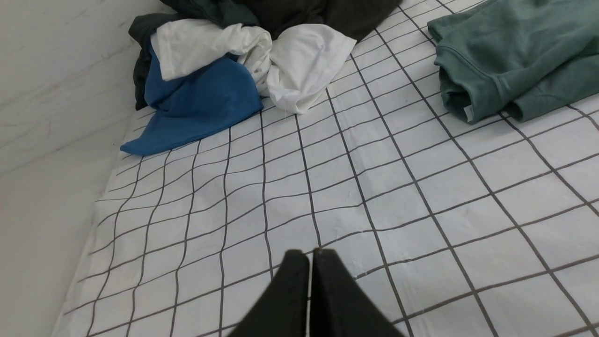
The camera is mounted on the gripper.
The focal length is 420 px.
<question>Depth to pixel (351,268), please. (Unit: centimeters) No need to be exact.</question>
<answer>It's roughly 32 centimeters from the lens.</answer>
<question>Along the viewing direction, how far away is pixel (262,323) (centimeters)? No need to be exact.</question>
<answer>The depth is 8 centimeters.</answer>
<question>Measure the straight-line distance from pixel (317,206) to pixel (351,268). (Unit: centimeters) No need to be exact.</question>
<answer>roughly 8 centimeters</answer>
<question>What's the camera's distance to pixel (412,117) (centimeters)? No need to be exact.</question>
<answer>I'd estimate 43 centimeters.</answer>
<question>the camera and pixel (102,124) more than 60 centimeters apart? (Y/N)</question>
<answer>Y</answer>
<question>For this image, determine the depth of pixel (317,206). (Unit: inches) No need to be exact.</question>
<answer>That's 15 inches.</answer>
